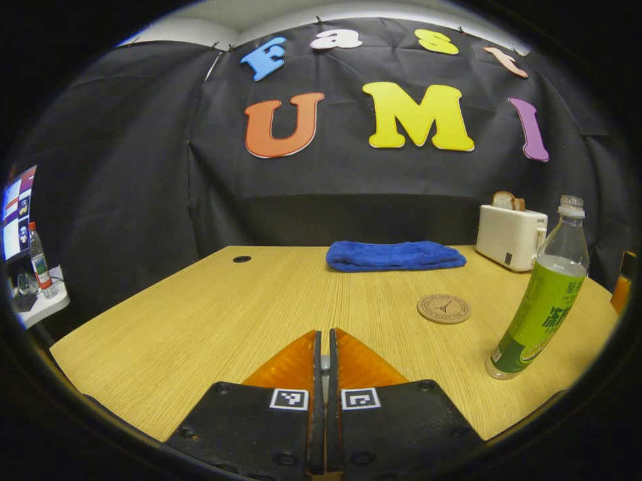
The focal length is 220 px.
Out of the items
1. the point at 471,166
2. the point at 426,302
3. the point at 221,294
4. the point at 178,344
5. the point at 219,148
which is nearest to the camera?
the point at 178,344

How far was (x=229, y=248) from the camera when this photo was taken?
0.712 m

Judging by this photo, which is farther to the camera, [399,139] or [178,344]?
[399,139]

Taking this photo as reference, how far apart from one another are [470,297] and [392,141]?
513mm

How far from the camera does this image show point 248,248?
27.68 inches

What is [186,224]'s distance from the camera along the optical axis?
2.423 ft

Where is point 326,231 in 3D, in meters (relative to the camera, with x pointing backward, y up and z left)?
(-0.655, 0.032, -0.015)

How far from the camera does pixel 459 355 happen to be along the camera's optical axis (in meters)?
0.171

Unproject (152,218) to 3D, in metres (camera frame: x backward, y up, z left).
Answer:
(-0.609, 0.100, 0.628)

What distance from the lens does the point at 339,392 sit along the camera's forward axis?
7.2 cm

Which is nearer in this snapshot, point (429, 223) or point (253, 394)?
point (253, 394)

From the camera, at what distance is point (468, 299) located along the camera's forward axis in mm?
285

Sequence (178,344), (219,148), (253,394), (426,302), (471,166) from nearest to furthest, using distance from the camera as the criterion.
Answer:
1. (253,394)
2. (178,344)
3. (426,302)
4. (471,166)
5. (219,148)

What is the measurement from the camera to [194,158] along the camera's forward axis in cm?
70.4

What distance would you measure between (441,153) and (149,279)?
3.629 feet

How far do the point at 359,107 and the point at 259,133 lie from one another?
0.357 metres

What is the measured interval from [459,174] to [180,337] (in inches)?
30.00

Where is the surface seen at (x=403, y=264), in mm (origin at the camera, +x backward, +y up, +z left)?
(-454, -62, -186)

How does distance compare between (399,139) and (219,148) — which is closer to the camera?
(399,139)

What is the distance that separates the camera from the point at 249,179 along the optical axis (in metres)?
0.681

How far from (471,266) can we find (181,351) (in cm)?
59.1

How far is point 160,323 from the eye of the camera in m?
0.242

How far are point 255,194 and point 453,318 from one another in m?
0.671
